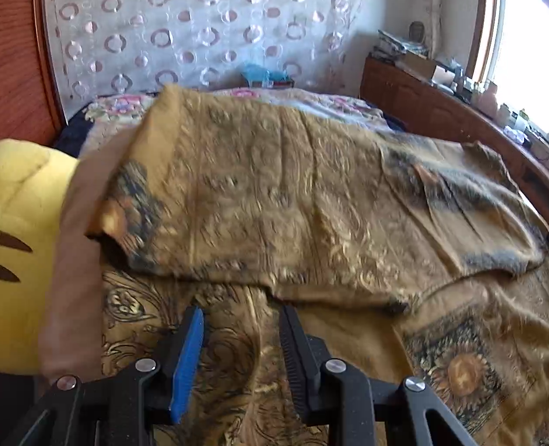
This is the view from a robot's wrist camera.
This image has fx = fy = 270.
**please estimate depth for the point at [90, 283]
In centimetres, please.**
Close to 11.9cm.

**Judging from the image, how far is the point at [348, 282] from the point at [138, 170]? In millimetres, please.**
That's roughly 137mm.

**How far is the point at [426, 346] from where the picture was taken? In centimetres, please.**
Roughly 13.2cm from the viewpoint.

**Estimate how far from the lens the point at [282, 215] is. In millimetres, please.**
It's about 174mm away.

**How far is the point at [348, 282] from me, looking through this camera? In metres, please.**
0.153m.

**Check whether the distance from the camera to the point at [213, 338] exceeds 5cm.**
Yes.

